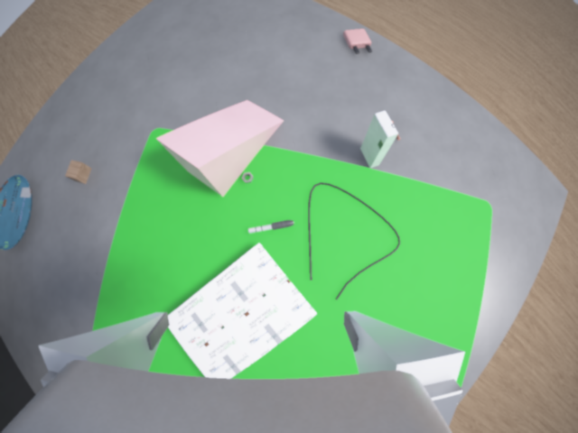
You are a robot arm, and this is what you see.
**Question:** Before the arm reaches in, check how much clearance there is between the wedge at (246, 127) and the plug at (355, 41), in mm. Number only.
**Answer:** 171

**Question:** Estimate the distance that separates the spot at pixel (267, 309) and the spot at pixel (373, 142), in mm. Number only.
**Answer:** 230

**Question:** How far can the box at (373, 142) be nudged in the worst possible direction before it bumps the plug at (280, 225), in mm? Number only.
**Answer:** 124

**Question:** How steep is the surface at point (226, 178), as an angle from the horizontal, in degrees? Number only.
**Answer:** 90

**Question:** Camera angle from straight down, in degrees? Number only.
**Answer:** 13

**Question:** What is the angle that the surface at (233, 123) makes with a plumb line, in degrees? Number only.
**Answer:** 53

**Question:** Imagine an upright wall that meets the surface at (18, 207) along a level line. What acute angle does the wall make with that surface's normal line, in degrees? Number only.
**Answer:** 0

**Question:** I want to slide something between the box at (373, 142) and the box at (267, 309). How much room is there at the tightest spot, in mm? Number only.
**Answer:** 173

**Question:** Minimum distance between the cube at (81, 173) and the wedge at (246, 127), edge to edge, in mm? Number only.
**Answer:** 178

